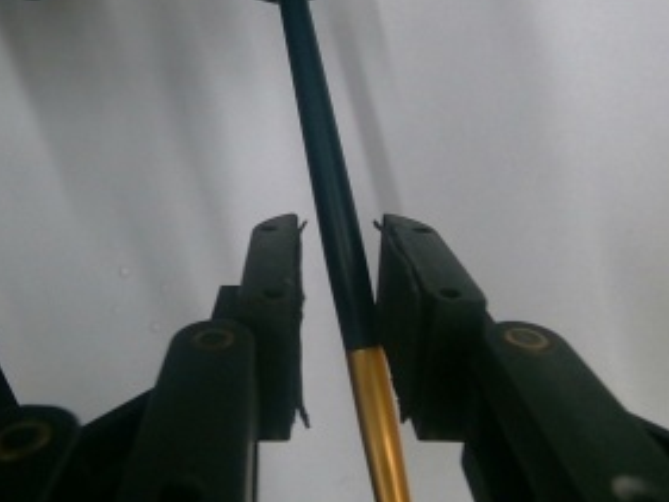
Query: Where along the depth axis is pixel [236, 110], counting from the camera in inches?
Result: 7 inches
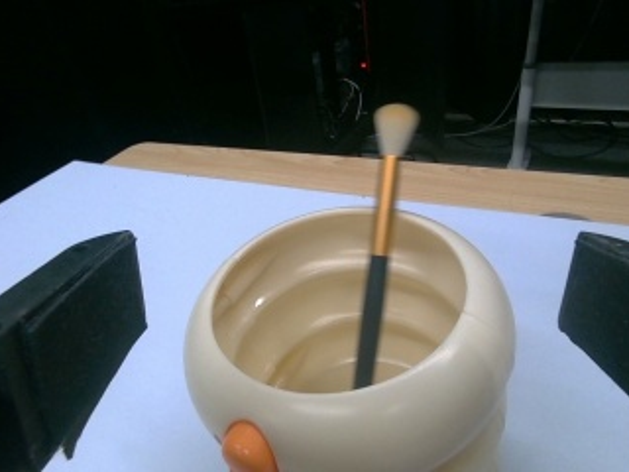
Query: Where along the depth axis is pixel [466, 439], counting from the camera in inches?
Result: 4 inches
